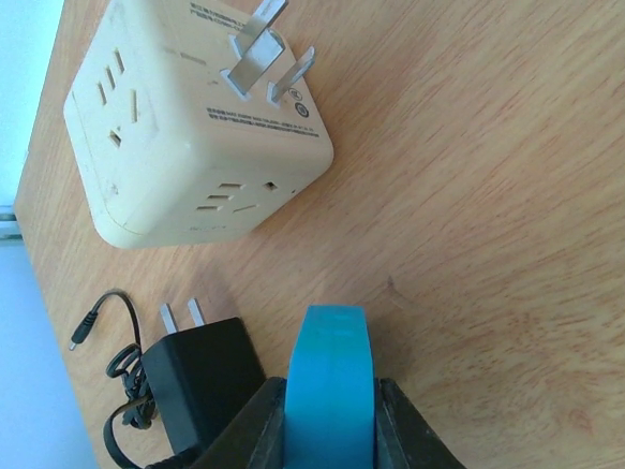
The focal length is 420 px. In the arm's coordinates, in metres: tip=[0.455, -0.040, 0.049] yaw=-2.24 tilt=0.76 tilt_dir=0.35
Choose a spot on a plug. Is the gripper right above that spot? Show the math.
Plug: pixel (172, 137)
Spot straight below the gripper: (413, 358)
Gap right in the image ≈ -0.032 m
Gap up in the image ≈ 0.059 m
Image right, in the arm's axes = (cos(yaw), sin(yaw)) = (cos(-2.24), sin(-2.24)) = (-0.620, -0.784)
Image up, in the arm's axes = (-sin(yaw), cos(yaw)) = (0.784, -0.620)
Move = gap right × image right + gap up × image up = -0.032 × (-0.620, -0.784) + 0.059 × (0.784, -0.620) = (0.066, -0.011) m
New position = tip + move = (0.455, -0.040) + (0.066, -0.011) = (0.521, -0.051) m
Length of the move = √(0.066² + (-0.011)²) = 0.067 m
Lined up (within 0.02 m)? 0.067 ≥ 0.02, so no
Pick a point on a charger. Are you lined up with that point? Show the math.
Charger: pixel (198, 372)
Spot straight below the gripper: (413, 358)
Gap right in the image ≈ -0.071 m
Gap up in the image ≈ -0.014 m
Image right, in the arm's axes = (cos(yaw), sin(yaw)) = (cos(-2.24), sin(-2.24)) = (-0.620, -0.784)
Image up, in the arm's axes = (-sin(yaw), cos(yaw)) = (0.784, -0.620)
Move = gap right × image right + gap up × image up = -0.071 × (-0.620, -0.784) + (-0.014) × (0.784, -0.620) = (0.033, 0.064) m
New position = tip + move = (0.455, -0.040) + (0.033, 0.064) = (0.488, 0.024) m
Length of the move = √(0.033² + 0.064²) = 0.072 m
Lined up (within 0.02 m)? 0.072 ≥ 0.02, so no
